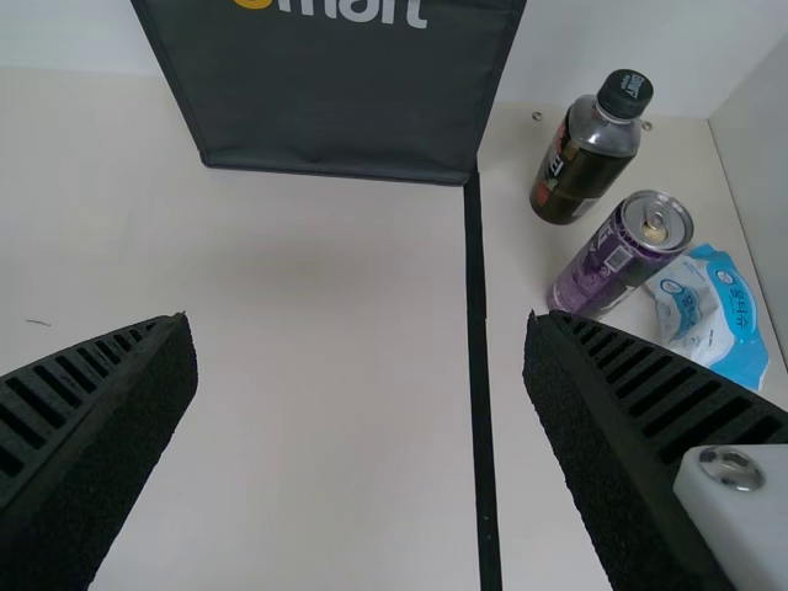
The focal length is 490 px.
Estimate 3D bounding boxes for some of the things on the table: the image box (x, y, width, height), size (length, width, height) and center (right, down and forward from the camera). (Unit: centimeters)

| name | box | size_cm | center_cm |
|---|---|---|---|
| purple beverage can | [548, 191, 145, 127] | [5.9, 5.4, 14.9] | [18.5, -2.0, 42.0] |
| dark plastic bottle | [531, 69, 123, 155] | [6.3, 5.7, 15.8] | [18.0, -12.9, 46.5] |

